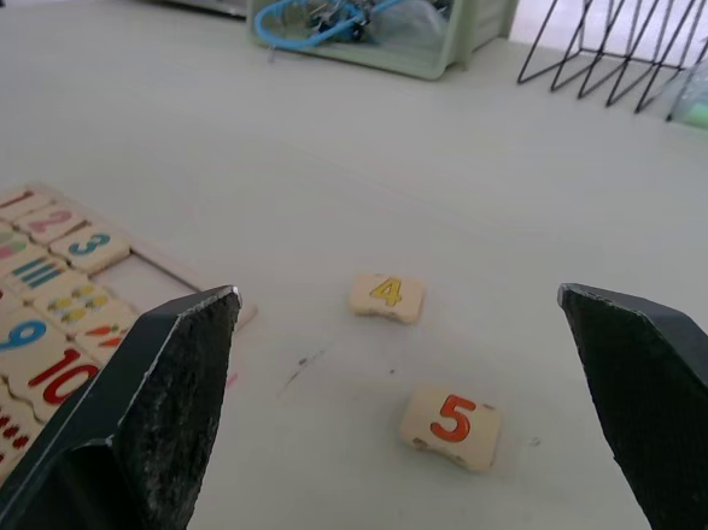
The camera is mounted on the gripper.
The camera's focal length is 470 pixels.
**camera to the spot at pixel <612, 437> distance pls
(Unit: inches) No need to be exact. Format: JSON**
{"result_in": 3}

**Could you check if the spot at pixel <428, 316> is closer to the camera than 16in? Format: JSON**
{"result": true}

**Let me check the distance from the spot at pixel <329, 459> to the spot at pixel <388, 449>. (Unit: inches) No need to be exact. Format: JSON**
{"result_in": 1}

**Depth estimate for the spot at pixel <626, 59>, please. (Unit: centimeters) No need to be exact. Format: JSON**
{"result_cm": 55}

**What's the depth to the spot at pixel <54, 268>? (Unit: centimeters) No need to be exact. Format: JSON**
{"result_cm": 24}

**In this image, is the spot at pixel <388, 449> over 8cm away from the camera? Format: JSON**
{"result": true}

